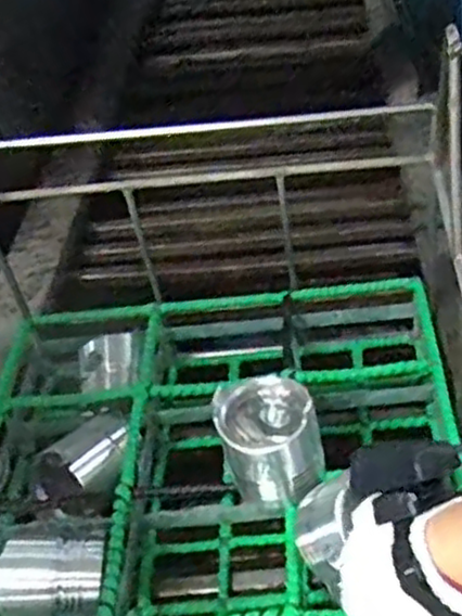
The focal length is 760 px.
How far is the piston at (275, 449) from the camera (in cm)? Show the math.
Endpoints: (252, 377), (283, 507)
Physical span ≈ 11.9 cm
Span in pixels = sqrt((283 - 252)^2 + (507 - 377)^2) = 134 px
Depth = focal length * physical span / span in pixels = 760 * 11.9 / 134 = 67.5 cm
